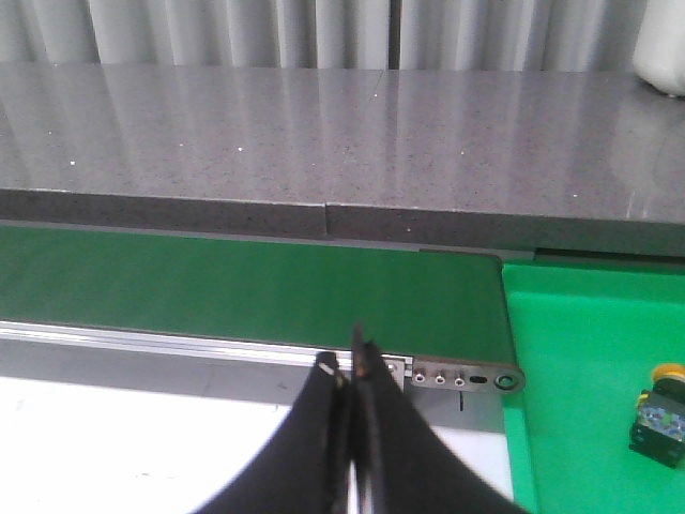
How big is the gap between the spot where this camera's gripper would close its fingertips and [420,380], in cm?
29.9

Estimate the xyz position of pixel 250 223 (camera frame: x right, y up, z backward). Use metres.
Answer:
(-0.099, 0.024, -0.594)

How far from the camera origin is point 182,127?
0.808 metres

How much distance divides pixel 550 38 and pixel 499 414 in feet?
2.861

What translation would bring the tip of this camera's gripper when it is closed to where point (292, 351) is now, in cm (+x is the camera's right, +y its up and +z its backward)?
(-4.0, -5.3, -30.0)

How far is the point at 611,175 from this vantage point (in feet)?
2.020

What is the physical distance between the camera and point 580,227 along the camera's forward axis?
53.3 cm

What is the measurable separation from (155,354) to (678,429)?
0.405 metres

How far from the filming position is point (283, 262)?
1.685 feet

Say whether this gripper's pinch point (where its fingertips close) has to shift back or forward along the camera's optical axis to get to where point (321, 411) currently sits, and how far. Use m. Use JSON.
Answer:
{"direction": "back", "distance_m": 0.031}

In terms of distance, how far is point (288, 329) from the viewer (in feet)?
1.412

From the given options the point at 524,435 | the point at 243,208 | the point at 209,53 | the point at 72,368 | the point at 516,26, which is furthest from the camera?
the point at 209,53

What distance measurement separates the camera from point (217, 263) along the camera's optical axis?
0.515 m

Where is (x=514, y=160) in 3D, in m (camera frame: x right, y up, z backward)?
(0.219, 0.106, -0.663)

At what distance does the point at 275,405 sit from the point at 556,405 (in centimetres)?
23.7

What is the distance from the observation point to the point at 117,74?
1.120 metres

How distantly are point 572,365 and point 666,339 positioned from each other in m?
0.107

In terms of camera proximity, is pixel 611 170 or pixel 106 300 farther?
pixel 611 170

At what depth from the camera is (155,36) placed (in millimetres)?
1172

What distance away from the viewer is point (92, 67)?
117.3cm

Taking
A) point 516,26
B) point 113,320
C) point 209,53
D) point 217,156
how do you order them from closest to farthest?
point 113,320 → point 217,156 → point 516,26 → point 209,53

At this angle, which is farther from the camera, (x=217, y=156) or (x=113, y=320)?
(x=217, y=156)

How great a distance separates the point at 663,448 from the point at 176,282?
41.6 centimetres

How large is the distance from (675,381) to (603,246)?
16.1cm

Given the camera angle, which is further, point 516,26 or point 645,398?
point 516,26

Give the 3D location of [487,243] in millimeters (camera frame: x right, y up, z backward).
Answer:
(157, 1, -560)

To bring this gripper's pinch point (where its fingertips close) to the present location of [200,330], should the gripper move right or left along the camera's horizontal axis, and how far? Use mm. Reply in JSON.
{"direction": "left", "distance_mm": 116}
